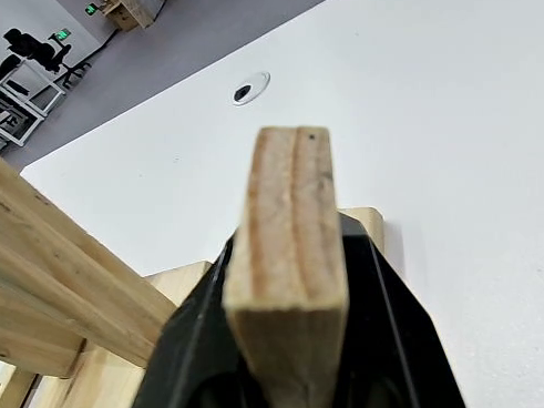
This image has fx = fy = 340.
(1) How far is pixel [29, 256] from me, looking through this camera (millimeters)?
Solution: About 151 mm
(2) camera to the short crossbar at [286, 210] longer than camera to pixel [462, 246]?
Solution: No
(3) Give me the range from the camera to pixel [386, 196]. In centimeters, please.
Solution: About 22.8 cm
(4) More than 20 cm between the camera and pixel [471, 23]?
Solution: Yes
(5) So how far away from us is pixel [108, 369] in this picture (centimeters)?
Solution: About 23.4 cm
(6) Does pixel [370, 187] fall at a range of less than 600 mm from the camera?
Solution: Yes
